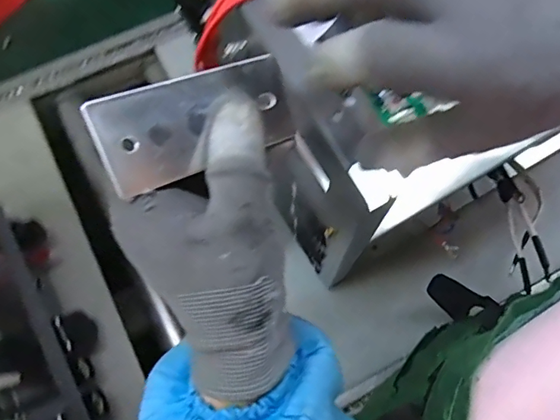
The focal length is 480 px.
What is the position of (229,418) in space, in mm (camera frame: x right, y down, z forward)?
(-23, 98, 223)

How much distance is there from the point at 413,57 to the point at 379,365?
55.0cm

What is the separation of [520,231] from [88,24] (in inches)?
28.78

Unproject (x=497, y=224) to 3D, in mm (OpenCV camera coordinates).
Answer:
(312, 21, 662)

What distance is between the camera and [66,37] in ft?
2.619

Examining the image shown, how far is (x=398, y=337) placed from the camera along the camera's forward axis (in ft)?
2.123

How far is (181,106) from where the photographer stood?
21.4cm

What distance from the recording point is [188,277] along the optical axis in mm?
207

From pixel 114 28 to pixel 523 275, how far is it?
0.728 metres

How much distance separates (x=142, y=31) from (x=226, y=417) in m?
0.709

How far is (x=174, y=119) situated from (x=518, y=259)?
54.3 centimetres

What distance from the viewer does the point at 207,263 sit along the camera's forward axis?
20.2 cm

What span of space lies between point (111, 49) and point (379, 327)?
59.3 centimetres

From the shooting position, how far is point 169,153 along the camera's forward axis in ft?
0.691

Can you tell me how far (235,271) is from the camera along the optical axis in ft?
0.665

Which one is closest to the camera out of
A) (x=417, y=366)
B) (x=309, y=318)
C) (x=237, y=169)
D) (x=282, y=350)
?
(x=237, y=169)

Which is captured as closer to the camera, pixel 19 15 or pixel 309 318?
pixel 309 318

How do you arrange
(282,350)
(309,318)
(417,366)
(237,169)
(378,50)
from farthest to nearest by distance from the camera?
1. (309,318)
2. (417,366)
3. (282,350)
4. (237,169)
5. (378,50)

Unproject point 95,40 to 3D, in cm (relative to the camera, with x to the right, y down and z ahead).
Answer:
(-29.7, -27.4, 80.1)

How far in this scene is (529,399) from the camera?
0.212 metres

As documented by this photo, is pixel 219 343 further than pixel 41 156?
No

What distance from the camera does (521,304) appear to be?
26.8 cm
